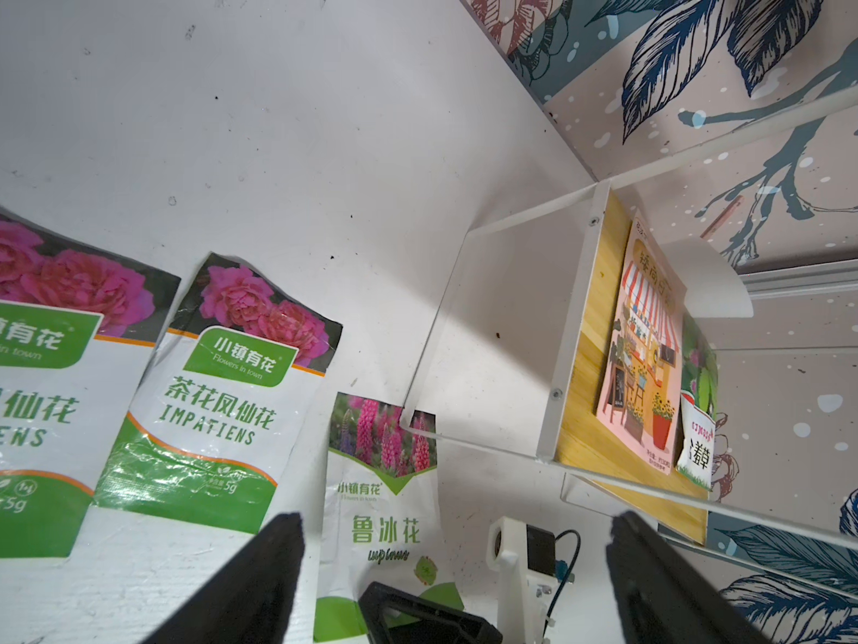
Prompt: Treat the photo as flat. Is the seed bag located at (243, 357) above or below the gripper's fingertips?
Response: In the photo, the seed bag located at (243, 357) is above the gripper's fingertips.

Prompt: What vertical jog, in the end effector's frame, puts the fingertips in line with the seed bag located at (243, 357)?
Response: Move 44 mm down.

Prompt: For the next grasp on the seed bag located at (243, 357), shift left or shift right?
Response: Left, judging by the image.

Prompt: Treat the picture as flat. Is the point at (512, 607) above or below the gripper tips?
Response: In the picture, the point at (512, 607) is below the gripper tips.

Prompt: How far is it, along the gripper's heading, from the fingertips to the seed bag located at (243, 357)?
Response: Close to 147 mm.

